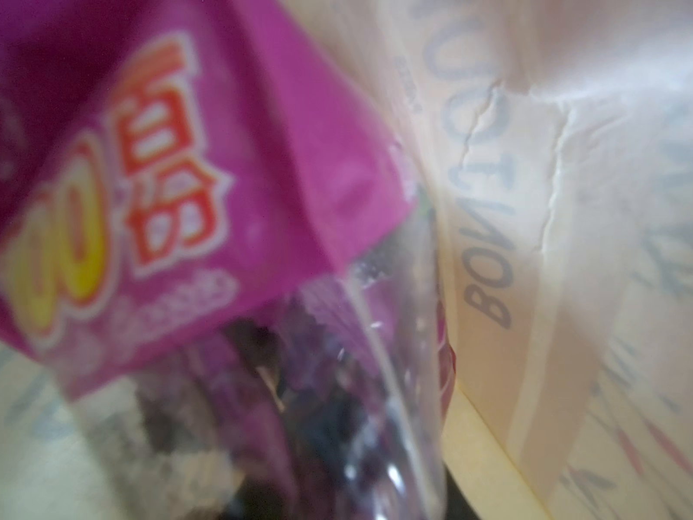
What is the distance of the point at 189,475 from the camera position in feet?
0.504

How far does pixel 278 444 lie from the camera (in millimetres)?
77

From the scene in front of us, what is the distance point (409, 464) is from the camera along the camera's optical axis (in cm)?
7.1

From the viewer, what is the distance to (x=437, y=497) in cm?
6.0

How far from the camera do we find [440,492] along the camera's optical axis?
0.061m

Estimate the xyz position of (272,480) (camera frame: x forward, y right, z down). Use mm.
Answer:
(67, -17, 47)

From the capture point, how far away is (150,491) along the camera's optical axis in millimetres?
187

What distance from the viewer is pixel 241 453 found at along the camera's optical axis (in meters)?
0.130

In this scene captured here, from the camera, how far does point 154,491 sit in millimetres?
186

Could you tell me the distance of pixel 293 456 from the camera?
0.076m
